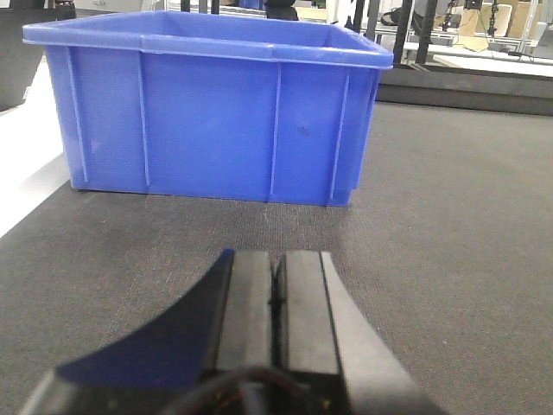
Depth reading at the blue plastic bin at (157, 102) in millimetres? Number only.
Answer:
433
